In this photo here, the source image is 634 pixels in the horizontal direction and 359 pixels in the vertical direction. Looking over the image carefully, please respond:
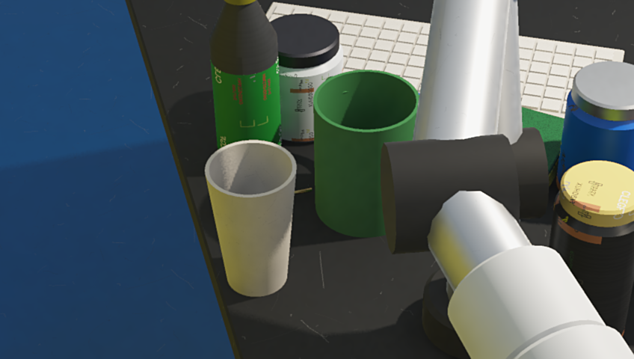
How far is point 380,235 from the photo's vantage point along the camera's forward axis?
108.3 centimetres

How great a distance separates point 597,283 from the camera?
92.6 cm

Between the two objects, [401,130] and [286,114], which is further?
[286,114]

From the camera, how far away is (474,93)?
30.02 inches

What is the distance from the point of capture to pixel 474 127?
74.6 cm

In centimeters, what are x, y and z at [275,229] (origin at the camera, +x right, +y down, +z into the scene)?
(-3.1, 3.7, 98.4)

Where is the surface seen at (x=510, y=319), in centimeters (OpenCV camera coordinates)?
(9.6, 7.0, 64.9)

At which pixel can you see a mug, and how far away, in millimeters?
(355, 149), 1026 millimeters

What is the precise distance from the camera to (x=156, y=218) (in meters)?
2.079

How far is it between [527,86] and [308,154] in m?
0.219

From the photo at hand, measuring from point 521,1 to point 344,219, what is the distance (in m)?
0.410

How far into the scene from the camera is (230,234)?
0.987m

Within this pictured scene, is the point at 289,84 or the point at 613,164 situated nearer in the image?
the point at 613,164

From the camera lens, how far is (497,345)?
0.650m

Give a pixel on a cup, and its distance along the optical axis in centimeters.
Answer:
(253,216), 96.7 centimeters

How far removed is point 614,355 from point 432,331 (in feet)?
1.164

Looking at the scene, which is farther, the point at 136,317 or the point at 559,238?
the point at 136,317

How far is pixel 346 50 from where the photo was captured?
1.269m

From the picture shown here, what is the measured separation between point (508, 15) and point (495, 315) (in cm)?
28.5
